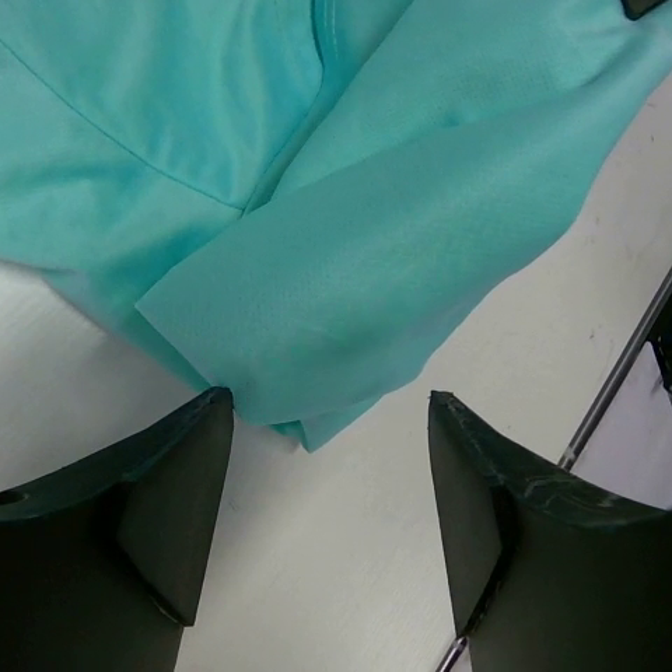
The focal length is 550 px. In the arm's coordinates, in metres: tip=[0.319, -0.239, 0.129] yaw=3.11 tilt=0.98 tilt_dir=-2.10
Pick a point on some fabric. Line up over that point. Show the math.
Fabric: pixel (111, 154)
Spot straight below the gripper: (278, 389)
Gap right in the image: about -0.034 m
Gap up in the image: about 0.082 m
Image right, in the arm's axes = (cos(yaw), sin(yaw)) = (cos(3.11), sin(3.11)) = (-1.000, 0.032)
Image up, in the arm's axes = (-sin(yaw), cos(yaw)) = (-0.032, -1.000)
Move = gap right * image right + gap up * image up = -0.034 * (-1.000, 0.032) + 0.082 * (-0.032, -1.000) = (0.031, -0.083) m
New position = tip + move = (0.319, -0.239) + (0.031, -0.083) = (0.350, -0.322) m
Distance to move = sqrt(0.031^2 + (-0.083)^2) = 0.089 m
Lined up before moving (within 0.02 m)? 0.089 >= 0.02, so no
